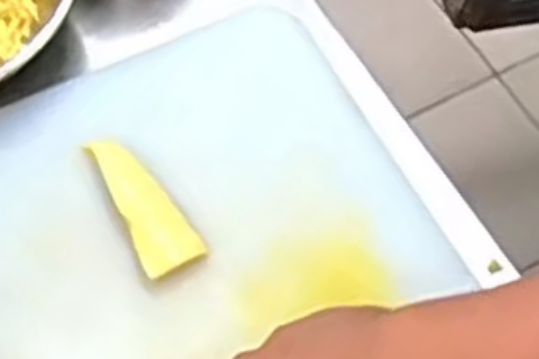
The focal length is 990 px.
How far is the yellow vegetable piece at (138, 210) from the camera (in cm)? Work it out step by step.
Edge pixels: (110, 140), (176, 270)
Real size ≈ 9.5 cm
Size in pixels = √((176 − 110)² + (270 − 140)²) = 146 px
Depth = focal length × real size ÷ size in pixels = 990 × 9.5 ÷ 146 = 64.4 cm
